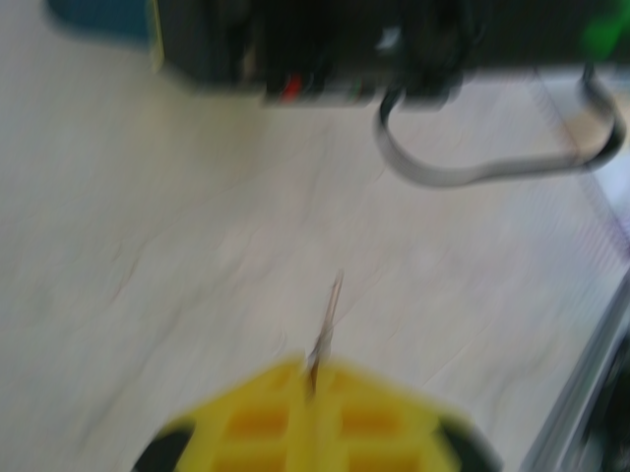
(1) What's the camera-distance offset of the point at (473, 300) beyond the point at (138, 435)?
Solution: The point at (473, 300) sits 15.7 cm further back.
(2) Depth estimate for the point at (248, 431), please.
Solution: Depth: 7.3 cm.
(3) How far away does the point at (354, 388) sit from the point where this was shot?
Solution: That's 7.6 cm.
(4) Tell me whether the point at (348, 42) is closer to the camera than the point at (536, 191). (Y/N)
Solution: Y
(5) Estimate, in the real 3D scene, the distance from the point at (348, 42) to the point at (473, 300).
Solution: That's roughly 24.7 cm.
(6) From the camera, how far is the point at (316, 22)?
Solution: Somewhere near 12.9 cm.
